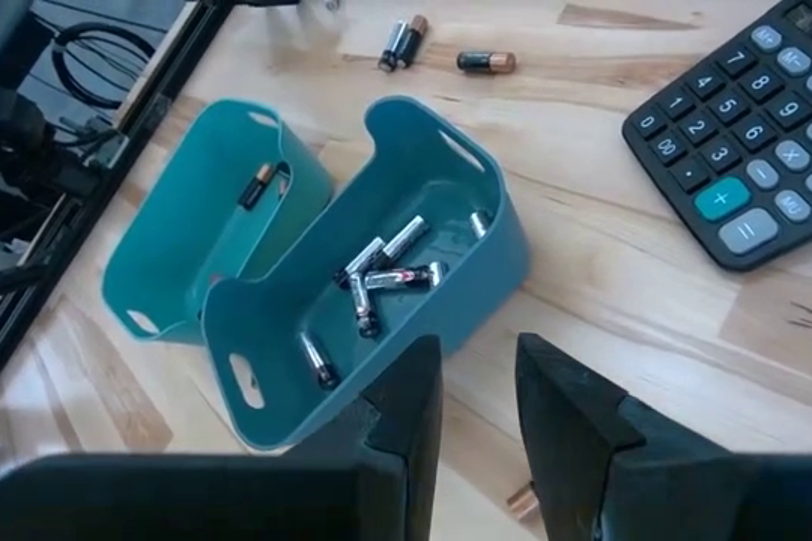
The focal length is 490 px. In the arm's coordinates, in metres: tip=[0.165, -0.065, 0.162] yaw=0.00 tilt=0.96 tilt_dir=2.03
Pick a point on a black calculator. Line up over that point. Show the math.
Black calculator: pixel (764, 142)
Going straight down, the gripper lands at: (632, 446)
Offset right in the image ≈ 0.089 m
Offset up in the image ≈ 0.133 m
Image right, in the arm's axes = (cos(yaw), sin(yaw)) = (cos(0.00), sin(0.00)) = (1.000, 0.000)
Image up, in the arm's axes = (-sin(yaw), cos(yaw)) = (0.000, 1.000)
Move = offset right * image right + offset up * image up = 0.089 * (1.000, 0.000) + 0.133 * (0.000, 1.000) = (0.089, 0.133) m
Target = tip + move = (0.165, -0.065) + (0.089, 0.133) = (0.254, 0.068) m
Distance to move = sqrt(0.089^2 + 0.133^2) = 0.160 m
Lined up before moving (within 0.02 m)? 0.160 >= 0.02, so no
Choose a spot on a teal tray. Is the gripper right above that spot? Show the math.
Teal tray: pixel (197, 241)
Going straight down, the gripper lands at: (632, 446)
Offset right in the image ≈ -0.357 m
Offset up in the image ≈ 0.207 m
Image right, in the arm's axes = (cos(yaw), sin(yaw)) = (cos(0.00), sin(0.00)) = (1.000, 0.000)
Image up, in the arm's axes = (-sin(yaw), cos(yaw)) = (0.000, 1.000)
Move = offset right * image right + offset up * image up = -0.357 * (1.000, 0.000) + 0.207 * (0.000, 1.000) = (-0.357, 0.207) m
Target = tip + move = (0.165, -0.065) + (-0.357, 0.207) = (-0.192, 0.142) m
Distance to move = sqrt((-0.357)^2 + 0.207^2) = 0.413 m
Lined up (within 0.02 m)? 0.413 >= 0.02, so no
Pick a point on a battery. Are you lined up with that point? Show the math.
Battery: pixel (474, 60)
Going straight down, the gripper lands at: (632, 446)
Offset right in the image ≈ -0.064 m
Offset up in the image ≈ 0.288 m
Image right, in the arm's axes = (cos(yaw), sin(yaw)) = (cos(0.00), sin(0.00)) = (1.000, 0.000)
Image up, in the arm's axes = (-sin(yaw), cos(yaw)) = (0.000, 1.000)
Move = offset right * image right + offset up * image up = -0.064 * (1.000, 0.000) + 0.288 * (0.000, 1.000) = (-0.064, 0.288) m
Target = tip + move = (0.165, -0.065) + (-0.064, 0.288) = (0.101, 0.223) m
Distance to move = sqrt((-0.064)^2 + 0.288^2) = 0.295 m
Lined up (within 0.02 m)? 0.295 >= 0.02, so no
